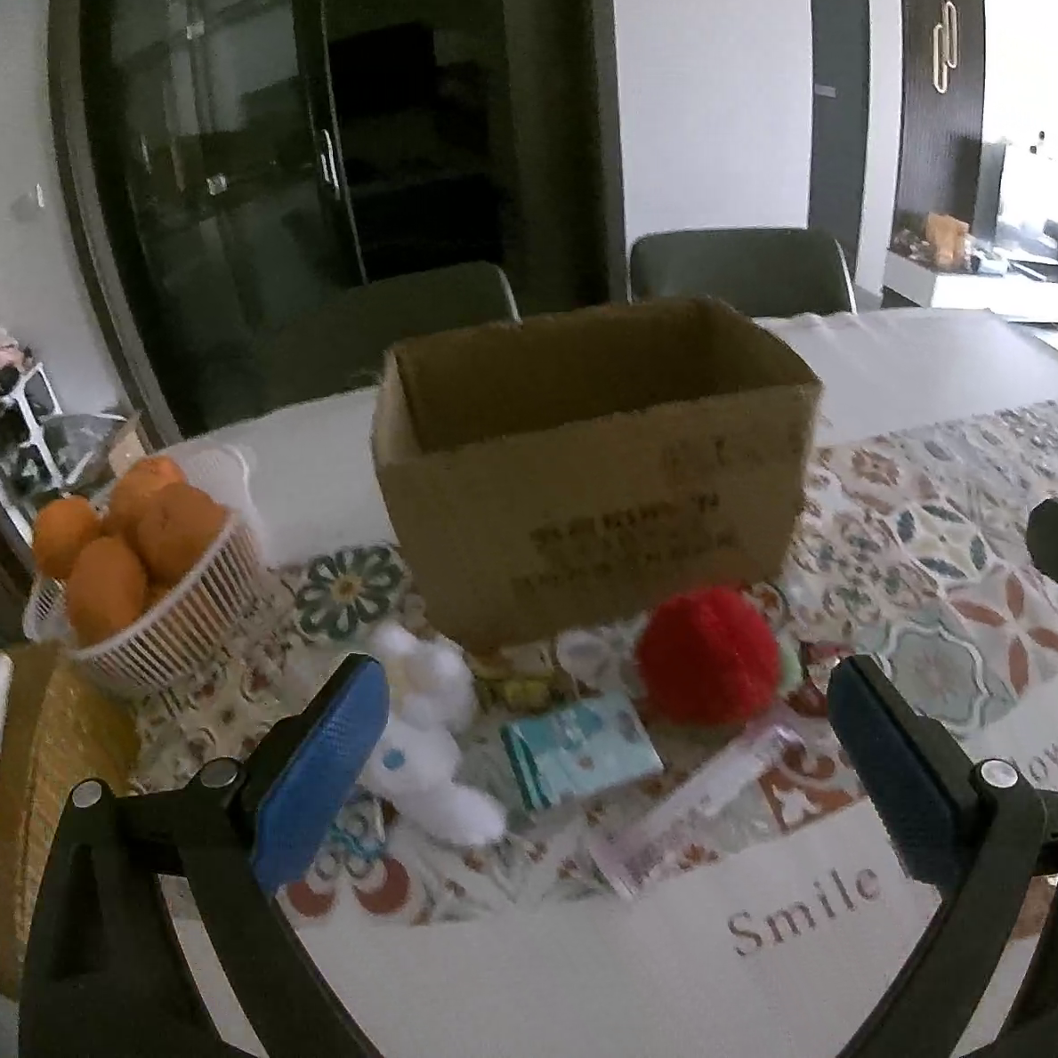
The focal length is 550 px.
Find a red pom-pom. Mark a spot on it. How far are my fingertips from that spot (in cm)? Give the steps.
Where the fingertips would meet: pixel (606, 649), depth ~ 13.1 cm
Red pom-pom: pixel (710, 654), depth ~ 24.7 cm
Forward = object depth - fingertip depth = 24.7 - 13.1 = 11.6 cm
Right of the fingertips ~ 4.8 cm
Down from the fingertips ~ 3.4 cm
Distance = sqrt(forward**2 + right**2 + down**2) = sqrt(11.6**2 + 4.8**2 + 3.4**2) = 13.0 cm
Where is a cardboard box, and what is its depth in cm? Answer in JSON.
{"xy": [606, 472], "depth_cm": 26.3}
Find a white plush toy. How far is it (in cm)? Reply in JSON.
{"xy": [428, 738], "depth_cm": 24.6}
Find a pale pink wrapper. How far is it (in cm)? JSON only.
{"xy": [704, 801], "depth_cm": 24.2}
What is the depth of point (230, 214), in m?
1.081
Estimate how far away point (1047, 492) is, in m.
0.416
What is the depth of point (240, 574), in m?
0.348
